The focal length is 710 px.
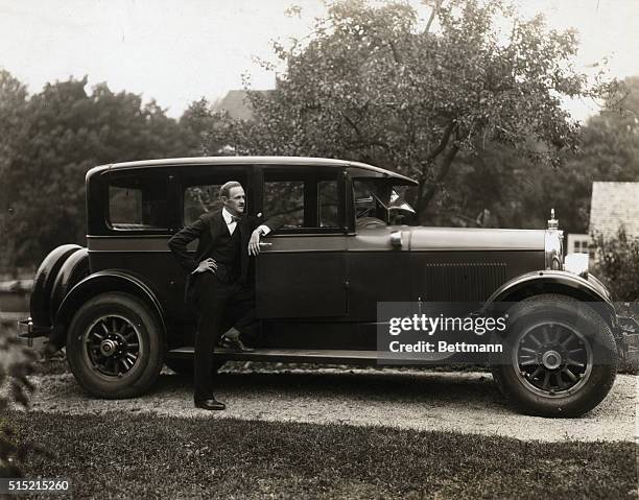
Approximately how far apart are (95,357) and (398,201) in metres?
3.03

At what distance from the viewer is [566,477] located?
4043 millimetres

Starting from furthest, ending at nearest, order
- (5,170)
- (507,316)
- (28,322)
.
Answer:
(5,170), (28,322), (507,316)

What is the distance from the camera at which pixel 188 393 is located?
652 centimetres

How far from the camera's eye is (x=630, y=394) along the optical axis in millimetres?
6422

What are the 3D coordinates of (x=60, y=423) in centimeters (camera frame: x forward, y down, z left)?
(525, 127, 190)

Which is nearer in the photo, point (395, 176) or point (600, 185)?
point (395, 176)

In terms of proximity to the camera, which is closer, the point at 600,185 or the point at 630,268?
the point at 630,268

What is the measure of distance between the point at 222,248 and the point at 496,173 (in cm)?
2846

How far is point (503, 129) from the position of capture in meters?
11.9

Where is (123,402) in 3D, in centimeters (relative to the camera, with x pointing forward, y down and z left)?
(610, 130, 167)

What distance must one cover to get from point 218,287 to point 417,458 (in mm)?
2227

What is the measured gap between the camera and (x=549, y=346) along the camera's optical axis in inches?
217

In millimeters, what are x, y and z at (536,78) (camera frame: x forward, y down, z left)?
(12594, -3017, -3817)

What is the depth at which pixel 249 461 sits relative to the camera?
4.35 m

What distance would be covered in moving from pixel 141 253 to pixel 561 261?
362 centimetres

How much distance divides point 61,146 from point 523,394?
26397 millimetres

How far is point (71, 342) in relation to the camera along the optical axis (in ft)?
20.5

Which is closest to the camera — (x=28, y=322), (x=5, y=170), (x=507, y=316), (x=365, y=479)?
(x=365, y=479)

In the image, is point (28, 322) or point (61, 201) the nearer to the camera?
point (28, 322)

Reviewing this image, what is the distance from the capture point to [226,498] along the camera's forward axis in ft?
12.4

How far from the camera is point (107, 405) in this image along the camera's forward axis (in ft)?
19.7

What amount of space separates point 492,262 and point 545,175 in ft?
122
